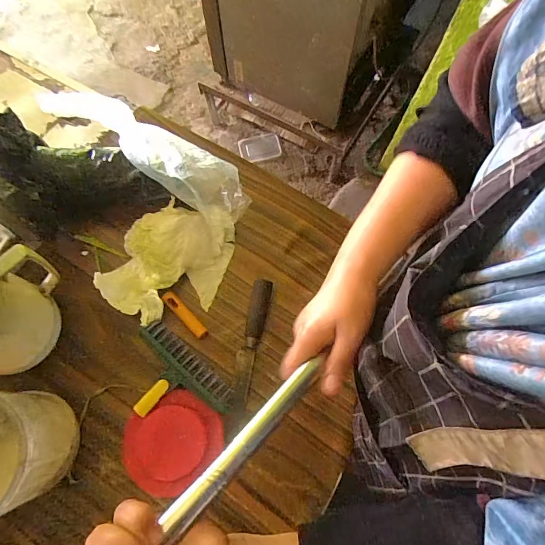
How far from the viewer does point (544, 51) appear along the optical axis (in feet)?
0.642

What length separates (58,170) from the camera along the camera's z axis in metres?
0.606

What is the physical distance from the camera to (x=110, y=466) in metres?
0.558

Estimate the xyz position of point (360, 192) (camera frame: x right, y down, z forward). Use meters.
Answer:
(0.329, -0.301, 1.451)

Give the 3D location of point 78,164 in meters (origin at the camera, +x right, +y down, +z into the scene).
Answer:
(-0.310, -0.173, 0.619)

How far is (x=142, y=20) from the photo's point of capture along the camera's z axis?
6.045 feet

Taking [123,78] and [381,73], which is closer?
[381,73]

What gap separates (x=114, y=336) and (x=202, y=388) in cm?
17.0

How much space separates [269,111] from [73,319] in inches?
53.84

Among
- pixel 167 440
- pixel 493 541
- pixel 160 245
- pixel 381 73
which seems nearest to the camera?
pixel 493 541

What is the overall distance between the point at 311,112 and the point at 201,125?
0.549 metres

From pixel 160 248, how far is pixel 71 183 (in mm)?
171

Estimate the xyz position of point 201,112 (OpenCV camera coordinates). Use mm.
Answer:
(-325, -731, 1774)

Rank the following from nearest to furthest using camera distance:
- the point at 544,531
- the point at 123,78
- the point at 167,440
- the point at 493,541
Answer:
the point at 544,531 → the point at 493,541 → the point at 167,440 → the point at 123,78

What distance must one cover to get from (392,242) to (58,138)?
698mm

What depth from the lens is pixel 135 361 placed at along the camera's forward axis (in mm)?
609

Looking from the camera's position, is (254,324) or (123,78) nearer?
(254,324)

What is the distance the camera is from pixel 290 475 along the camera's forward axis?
57.2 centimetres

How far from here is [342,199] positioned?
145.1 centimetres

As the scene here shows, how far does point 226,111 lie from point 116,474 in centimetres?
152.0

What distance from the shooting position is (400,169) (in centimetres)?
36.1

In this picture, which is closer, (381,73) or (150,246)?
(150,246)

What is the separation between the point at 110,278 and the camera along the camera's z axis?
0.621m
